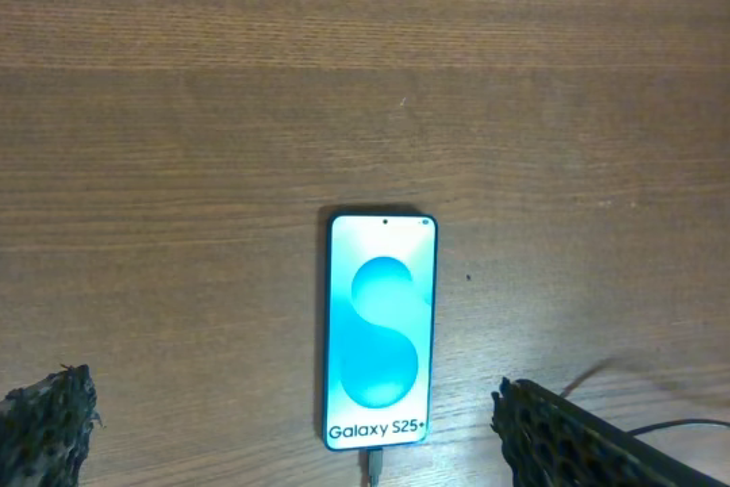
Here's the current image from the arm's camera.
How much more forward travel do the fingers need to be level with the phone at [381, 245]?

7.4 inches.

Say whether the arm needs to shift left or right to align with the phone.

Right.

